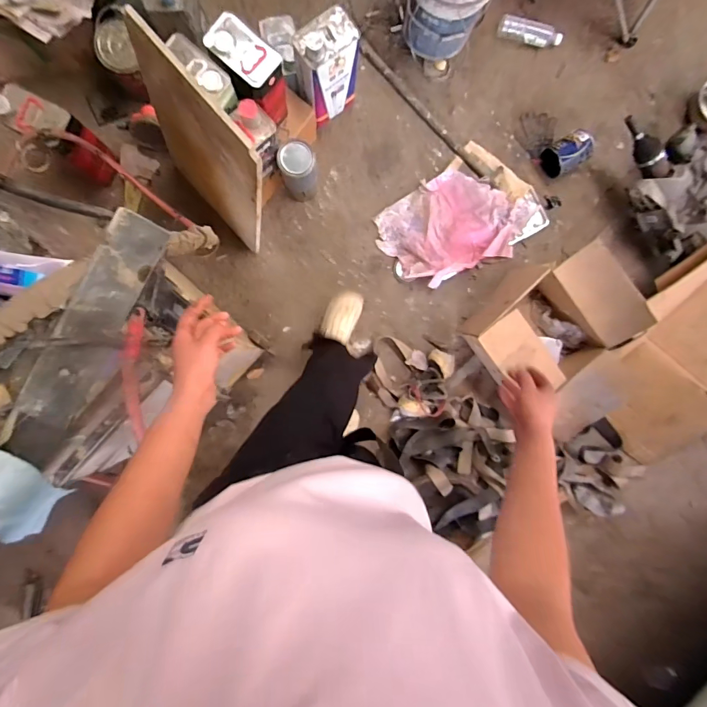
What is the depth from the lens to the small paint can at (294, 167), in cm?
125.2
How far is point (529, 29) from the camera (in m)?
1.284
